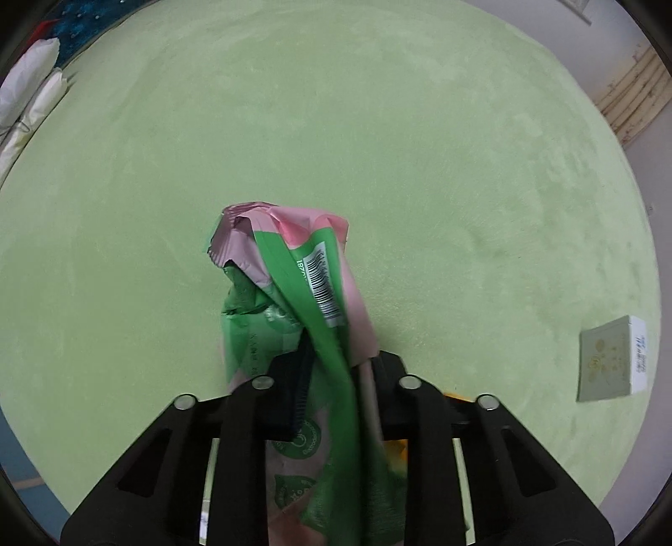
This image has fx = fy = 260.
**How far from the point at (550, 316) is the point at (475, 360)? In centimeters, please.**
about 8.6 centimeters

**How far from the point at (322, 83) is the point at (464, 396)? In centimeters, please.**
about 28.5 centimeters

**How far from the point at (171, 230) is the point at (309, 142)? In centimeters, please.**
about 11.9 centimeters

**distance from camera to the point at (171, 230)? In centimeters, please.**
about 15.0 centimeters

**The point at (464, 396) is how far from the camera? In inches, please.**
about 5.3 inches

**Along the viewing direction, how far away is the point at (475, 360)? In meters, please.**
about 0.141 meters

